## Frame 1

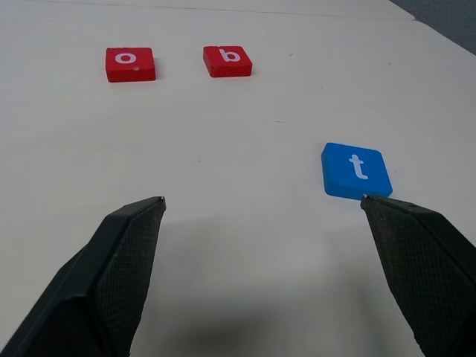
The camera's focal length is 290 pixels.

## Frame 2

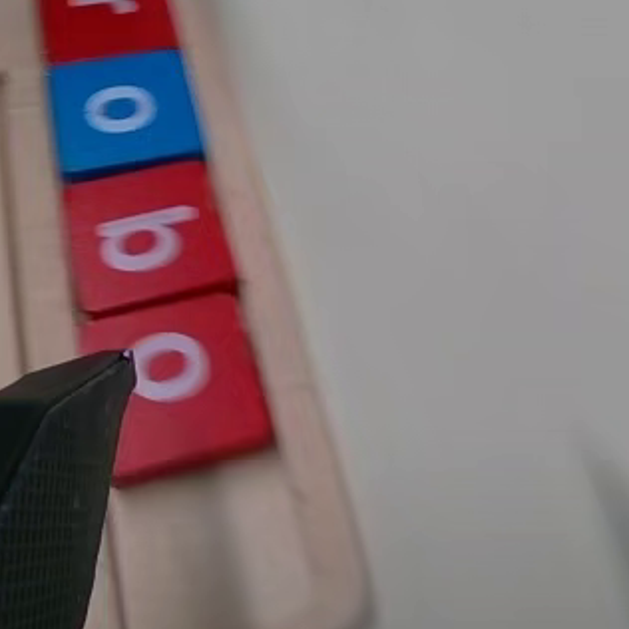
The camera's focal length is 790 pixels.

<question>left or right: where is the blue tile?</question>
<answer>left</answer>
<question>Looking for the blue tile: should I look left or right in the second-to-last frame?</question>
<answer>right</answer>
